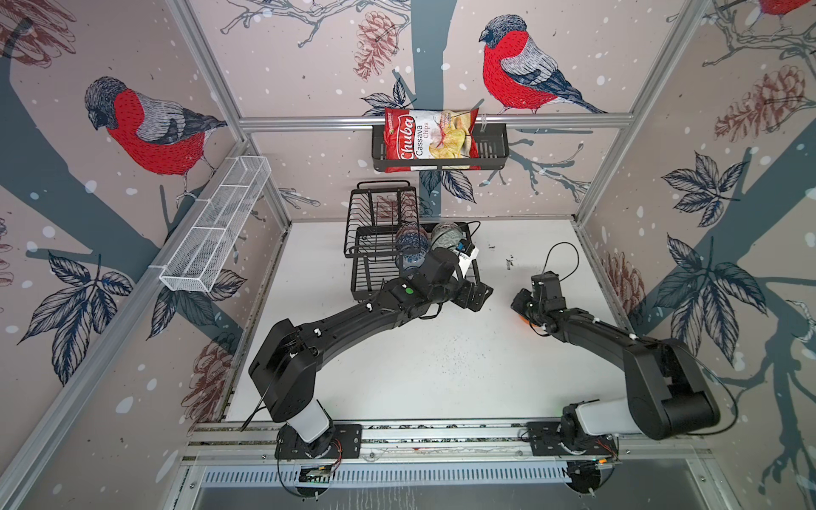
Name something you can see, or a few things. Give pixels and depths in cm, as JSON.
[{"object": "white wire mesh shelf", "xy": [200, 255], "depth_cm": 73.0}, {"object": "red cassava chips bag", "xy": [410, 134], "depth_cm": 90.7}]
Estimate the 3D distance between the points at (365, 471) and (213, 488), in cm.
34.3
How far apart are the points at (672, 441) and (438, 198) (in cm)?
97.7
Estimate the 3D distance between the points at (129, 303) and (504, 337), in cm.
89.2
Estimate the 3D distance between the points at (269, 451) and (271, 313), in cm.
39.7
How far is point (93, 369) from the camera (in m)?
0.504
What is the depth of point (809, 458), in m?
0.545
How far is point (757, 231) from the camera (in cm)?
60.7
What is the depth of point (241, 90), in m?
0.916
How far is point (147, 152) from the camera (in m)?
0.669
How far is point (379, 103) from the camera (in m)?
0.953
